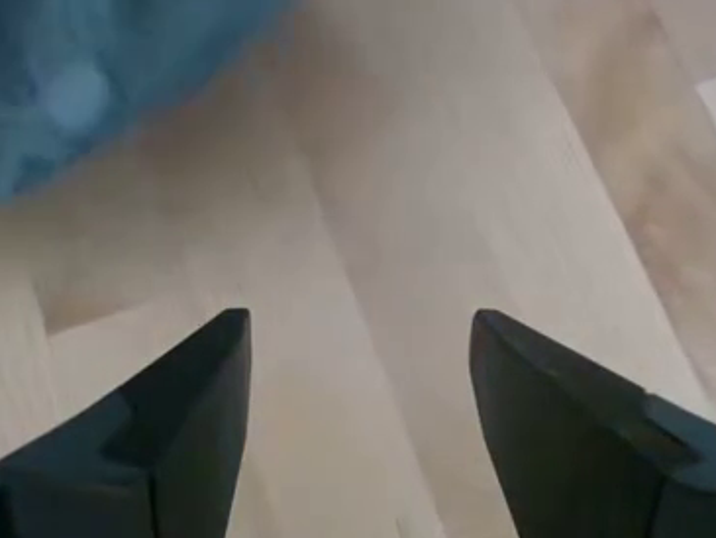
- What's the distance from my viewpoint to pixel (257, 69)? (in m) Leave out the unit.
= 0.218
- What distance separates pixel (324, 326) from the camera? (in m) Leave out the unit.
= 0.203
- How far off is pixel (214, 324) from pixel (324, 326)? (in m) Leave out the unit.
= 0.106
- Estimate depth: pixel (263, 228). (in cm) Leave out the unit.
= 20.7
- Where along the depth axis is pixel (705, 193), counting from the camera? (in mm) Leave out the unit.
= 225
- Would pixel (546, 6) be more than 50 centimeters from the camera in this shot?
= No.
